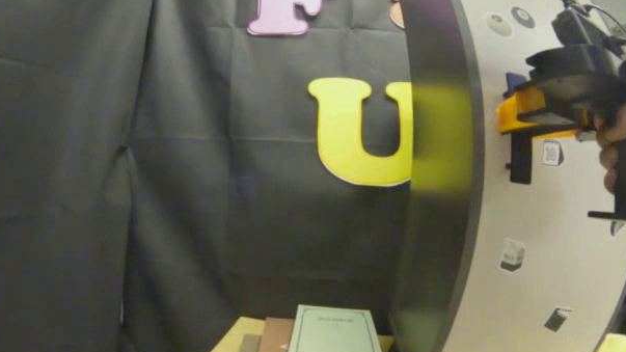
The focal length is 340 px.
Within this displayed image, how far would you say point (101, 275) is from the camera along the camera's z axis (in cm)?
79.0

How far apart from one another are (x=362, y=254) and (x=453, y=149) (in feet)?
1.392

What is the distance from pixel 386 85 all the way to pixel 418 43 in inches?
8.89

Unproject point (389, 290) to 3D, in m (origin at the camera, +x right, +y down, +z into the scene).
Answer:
(0.210, 0.317, 0.791)

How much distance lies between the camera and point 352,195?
0.799 metres

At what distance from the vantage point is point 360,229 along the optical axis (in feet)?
2.609

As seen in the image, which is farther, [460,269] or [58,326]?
[58,326]

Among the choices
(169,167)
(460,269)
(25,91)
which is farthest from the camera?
(169,167)

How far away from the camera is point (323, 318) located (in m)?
0.676

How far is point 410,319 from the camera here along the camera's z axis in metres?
0.563

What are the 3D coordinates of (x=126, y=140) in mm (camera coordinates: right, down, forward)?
(-534, -129, 852)

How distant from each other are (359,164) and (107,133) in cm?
70.0

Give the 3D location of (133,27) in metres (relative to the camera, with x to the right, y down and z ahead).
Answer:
(-0.527, -0.565, 0.855)

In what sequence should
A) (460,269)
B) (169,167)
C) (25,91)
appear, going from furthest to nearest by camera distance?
(169,167) → (25,91) → (460,269)

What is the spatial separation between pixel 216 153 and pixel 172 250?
33.0 centimetres

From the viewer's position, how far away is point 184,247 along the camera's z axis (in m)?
0.831

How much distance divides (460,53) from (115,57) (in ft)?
2.998

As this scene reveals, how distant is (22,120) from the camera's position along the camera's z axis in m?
0.554

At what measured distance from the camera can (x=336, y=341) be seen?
1.903 ft

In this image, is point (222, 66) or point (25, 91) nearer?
point (25, 91)

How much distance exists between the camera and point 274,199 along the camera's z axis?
2.663 feet

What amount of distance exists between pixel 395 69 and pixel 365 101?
13.8 cm

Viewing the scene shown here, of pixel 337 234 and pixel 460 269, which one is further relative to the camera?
pixel 337 234
